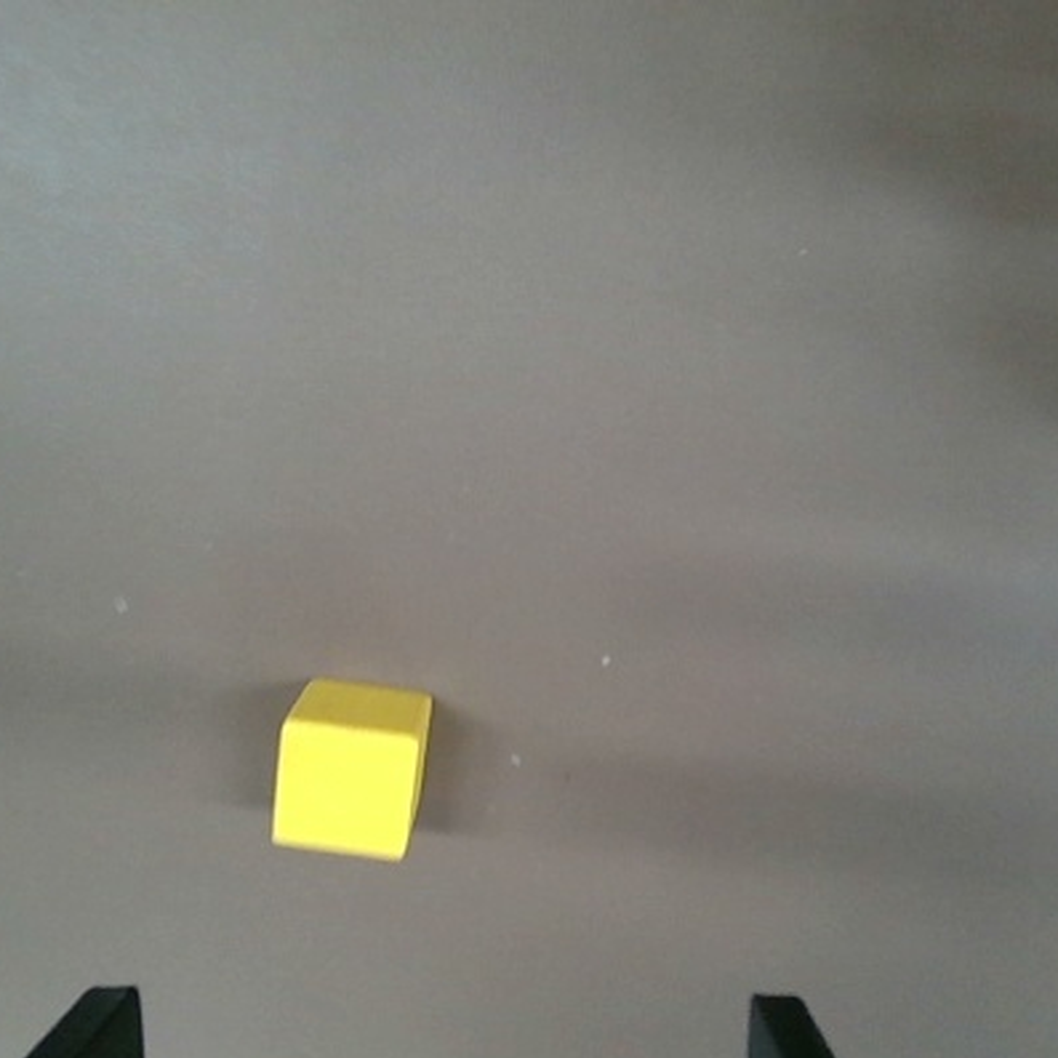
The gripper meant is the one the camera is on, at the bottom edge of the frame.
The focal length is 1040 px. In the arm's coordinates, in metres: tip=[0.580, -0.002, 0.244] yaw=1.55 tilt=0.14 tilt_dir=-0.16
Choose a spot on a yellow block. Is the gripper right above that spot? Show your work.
Yellow block: at (353, 739)
Where the gripper would land: (501, 632)
Error right in the picture ≈ -0.052 m
Error up in the picture ≈ -0.027 m
Picture right, in the arm's axes = (cos(yaw), sin(yaw)) = (cos(1.55), sin(1.55)) = (0.021, 1.000)
Picture up, in the arm's axes = (-sin(yaw), cos(yaw)) = (-1.000, 0.021)
Move = error right × picture right + error up × picture up = -0.052 × (0.021, 1.000) + (-0.027) × (-1.000, 0.021) = (0.026, -0.053) m
Target = tip + move = (0.580, -0.002) + (0.026, -0.053) = (0.606, -0.055) m
Distance to move = √(0.026² + (-0.053)²) = 0.059 m
Lined up (within 0.02 m)? 0.059 ≥ 0.02, so no
